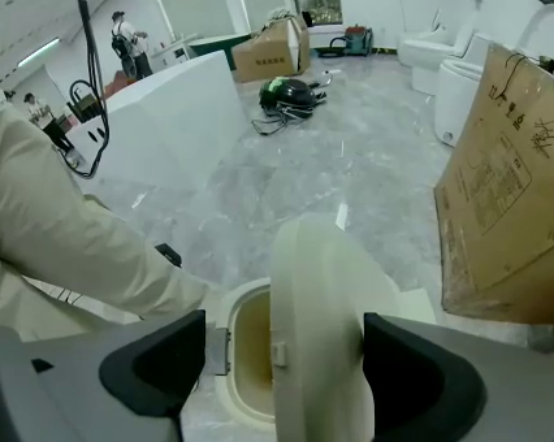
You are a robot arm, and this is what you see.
Query: Taking depth into account, what's the distance between point 232,111 and point 401,154 in inches?
Result: 41.6 inches.
Query: Looking from the camera, how much further away is point 173,146 than point 223,363 in inches?
Result: 25.0 inches.
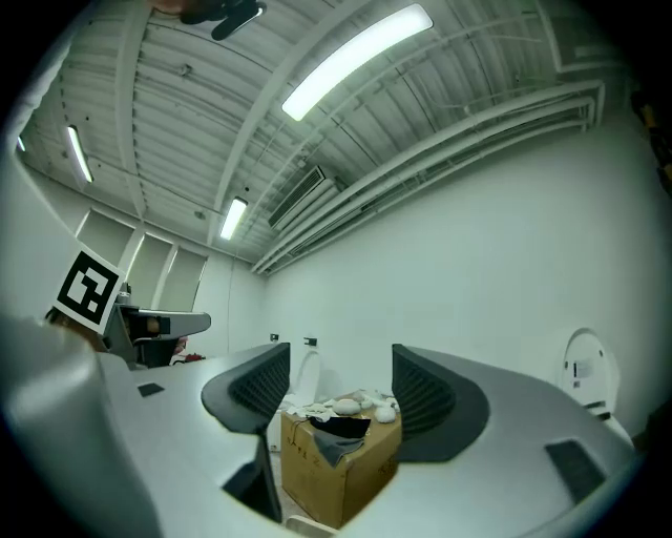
Query: Taking depth into account, what's the distance between point 418,207 and point 350,376 in inches?
Result: 71.4 inches.
Query: Looking from the camera, how much further away is point 244,289 than point 276,316 in inches?
Result: 19.9 inches.
